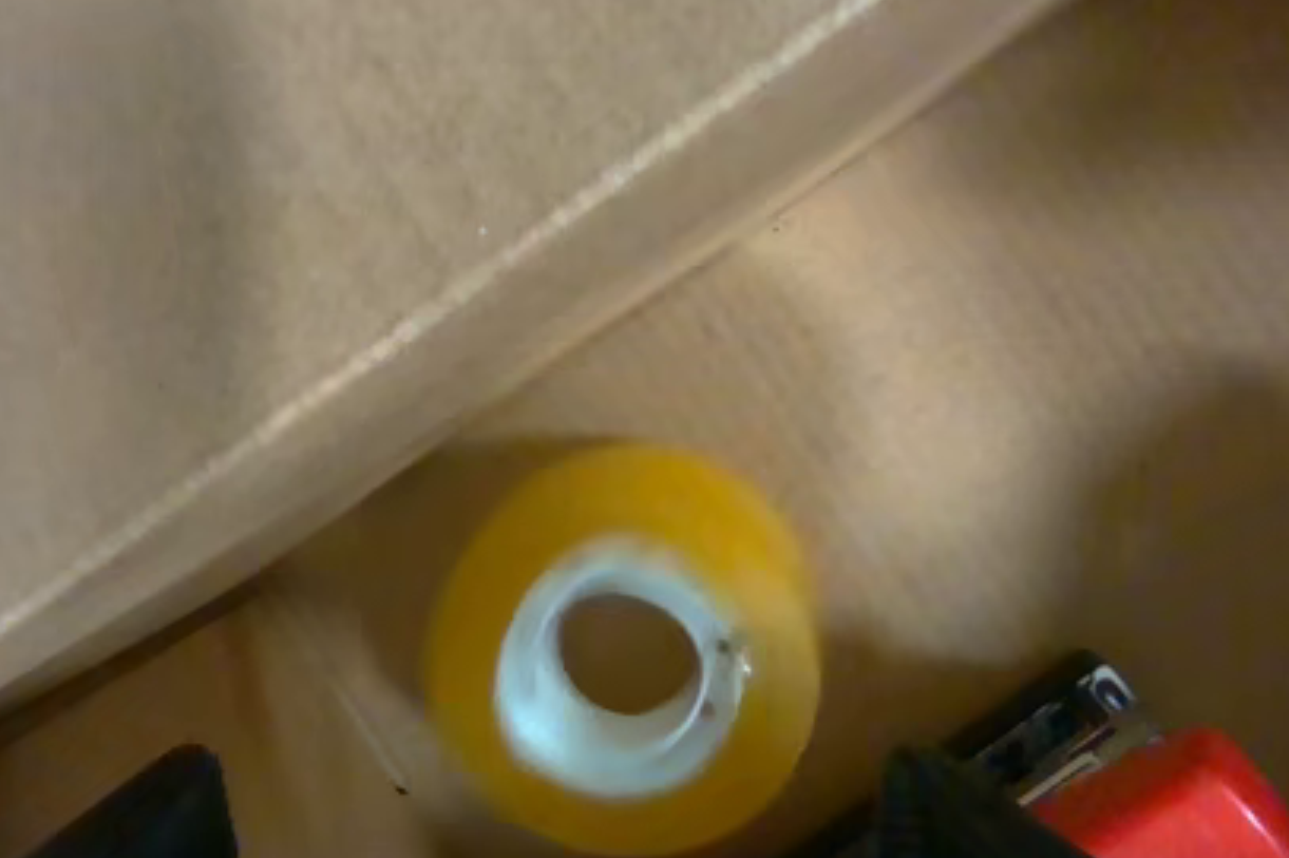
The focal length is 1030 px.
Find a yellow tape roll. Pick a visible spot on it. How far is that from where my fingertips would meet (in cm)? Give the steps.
Where the fingertips would meet: pixel (553, 797), depth ~ 9.5 cm
Yellow tape roll: pixel (631, 523), depth ~ 15.8 cm
Ahead = object depth - fingertip depth = 15.8 - 9.5 = 6.3 cm
Right of the fingertips ~ 1.1 cm
Down from the fingertips ~ -2.0 cm
Straight-line distance = sqrt(ahead**2 + right**2 + down**2) = sqrt(6.3**2 + 1.1**2 + (-2.0)**2) = 6.7 cm
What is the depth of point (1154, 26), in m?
0.143
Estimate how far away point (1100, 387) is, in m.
0.149
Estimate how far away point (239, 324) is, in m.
0.062
